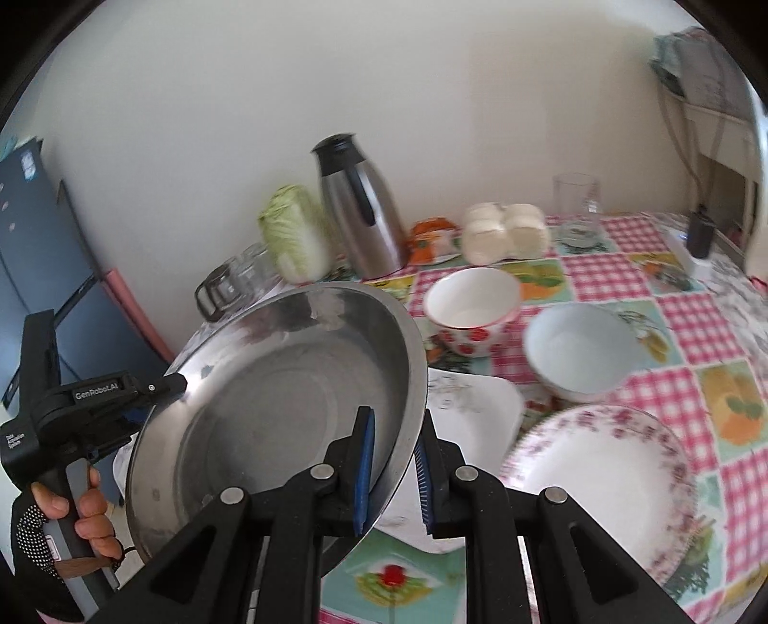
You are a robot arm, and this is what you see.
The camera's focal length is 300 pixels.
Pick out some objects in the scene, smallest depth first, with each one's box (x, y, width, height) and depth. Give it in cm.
- white plate: [375, 368, 150, 185]; 25.9 cm
- red and white bowl: [423, 267, 99, 90]; 35.4 cm
- clear glass cup: [553, 173, 47, 76]; 35.7 cm
- stainless steel thermos: [312, 134, 96, 146]; 41.3 cm
- clear glass cup: [232, 243, 48, 57]; 63.8 cm

